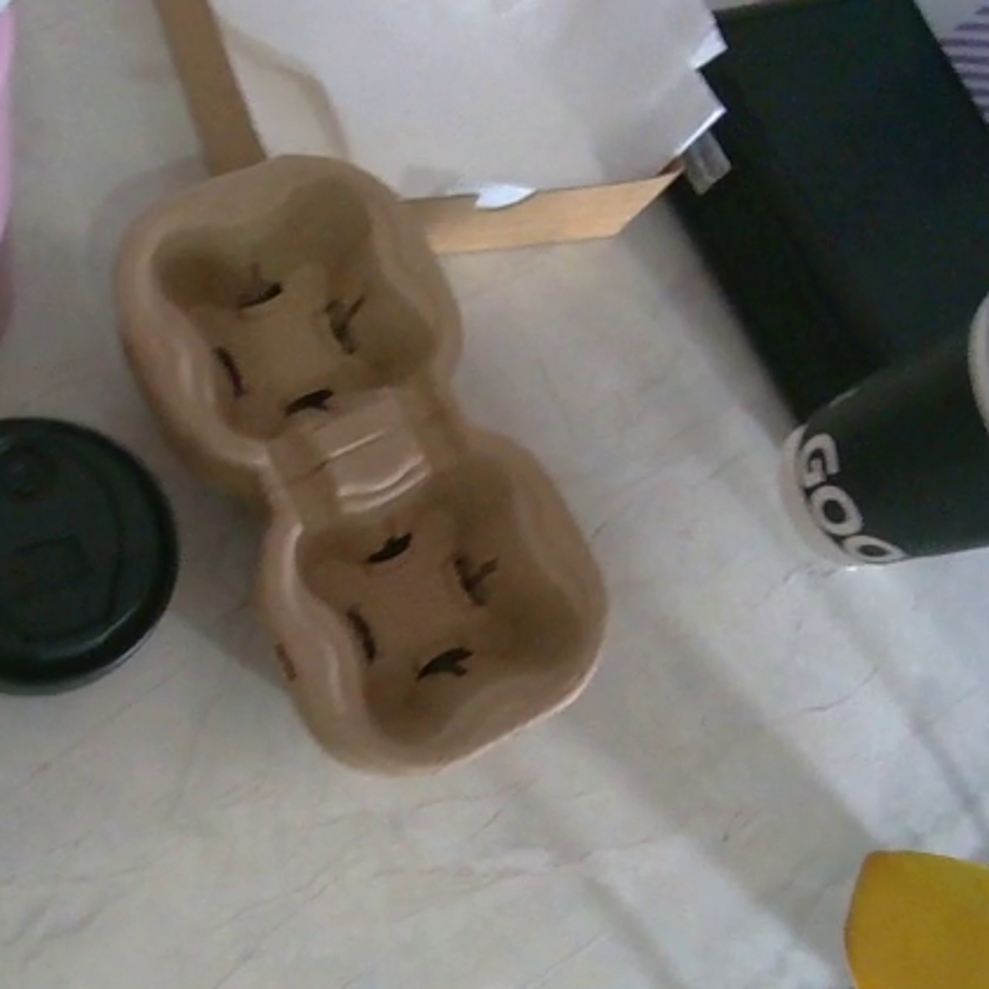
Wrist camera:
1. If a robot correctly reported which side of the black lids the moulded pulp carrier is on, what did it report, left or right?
right
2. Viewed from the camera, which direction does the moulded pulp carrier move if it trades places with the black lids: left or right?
left
